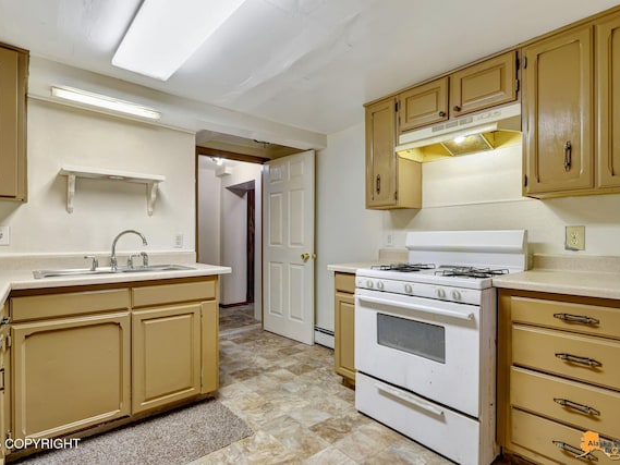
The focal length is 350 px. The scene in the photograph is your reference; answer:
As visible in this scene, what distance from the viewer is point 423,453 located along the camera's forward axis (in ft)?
5.93

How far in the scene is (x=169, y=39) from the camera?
169 cm

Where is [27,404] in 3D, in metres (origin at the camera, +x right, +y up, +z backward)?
(-1.41, -0.86, -1.72)

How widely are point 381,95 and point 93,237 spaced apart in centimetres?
233

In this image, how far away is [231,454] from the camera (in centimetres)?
179

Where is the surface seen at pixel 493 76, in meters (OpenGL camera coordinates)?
(1.05, 0.89, -1.99)

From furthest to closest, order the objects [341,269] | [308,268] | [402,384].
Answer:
[308,268] → [341,269] → [402,384]

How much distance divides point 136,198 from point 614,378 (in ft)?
9.81

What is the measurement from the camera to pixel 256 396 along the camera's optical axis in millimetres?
2421

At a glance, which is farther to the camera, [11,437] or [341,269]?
[341,269]

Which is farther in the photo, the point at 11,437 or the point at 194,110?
the point at 194,110

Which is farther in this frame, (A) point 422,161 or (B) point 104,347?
(A) point 422,161

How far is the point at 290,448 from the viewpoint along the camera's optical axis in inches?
72.5

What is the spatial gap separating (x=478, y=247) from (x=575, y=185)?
2.10 feet

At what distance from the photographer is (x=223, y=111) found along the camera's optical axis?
2698 mm

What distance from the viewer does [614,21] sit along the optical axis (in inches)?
62.7

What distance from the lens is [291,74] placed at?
2.16 meters

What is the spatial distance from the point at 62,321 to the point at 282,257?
7.46 ft

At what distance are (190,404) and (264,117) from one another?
2243 millimetres

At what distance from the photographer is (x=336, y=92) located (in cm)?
245

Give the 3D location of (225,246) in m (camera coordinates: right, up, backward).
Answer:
(-1.35, -0.22, -5.46)

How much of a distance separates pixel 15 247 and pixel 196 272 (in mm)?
1133

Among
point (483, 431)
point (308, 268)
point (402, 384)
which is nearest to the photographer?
point (483, 431)
